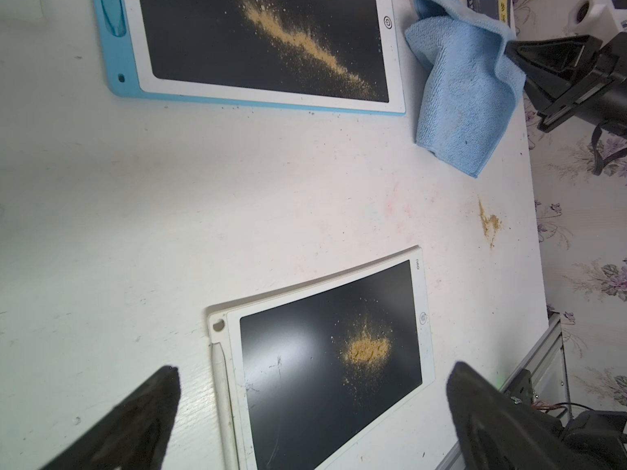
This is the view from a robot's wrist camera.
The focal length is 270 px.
Give me the fingertip distance to the blue cloth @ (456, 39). (in millimeters) Tell me briefly.
Around 370 mm to the blue cloth.
how much distance between gripper fingers and the drawing tablet @ (323, 353)
(in millimeters) Tell me briefly.
roughly 163 mm
